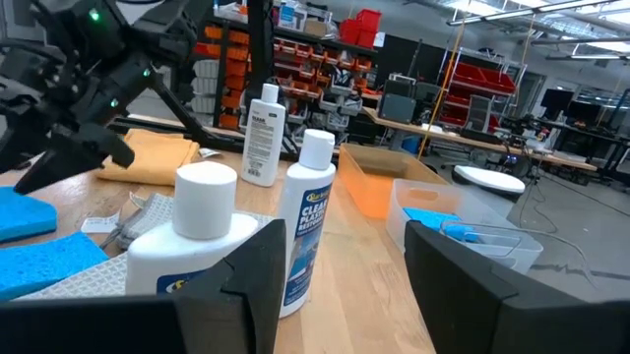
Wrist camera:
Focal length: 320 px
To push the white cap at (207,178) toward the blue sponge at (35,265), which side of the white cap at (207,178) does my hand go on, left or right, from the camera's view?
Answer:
Right.
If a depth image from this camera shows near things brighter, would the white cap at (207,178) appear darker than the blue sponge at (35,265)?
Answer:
No.
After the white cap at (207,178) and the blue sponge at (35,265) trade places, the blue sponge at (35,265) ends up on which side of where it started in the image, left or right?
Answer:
Right.
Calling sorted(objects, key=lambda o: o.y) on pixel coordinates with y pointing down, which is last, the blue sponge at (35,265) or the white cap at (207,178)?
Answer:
The blue sponge.
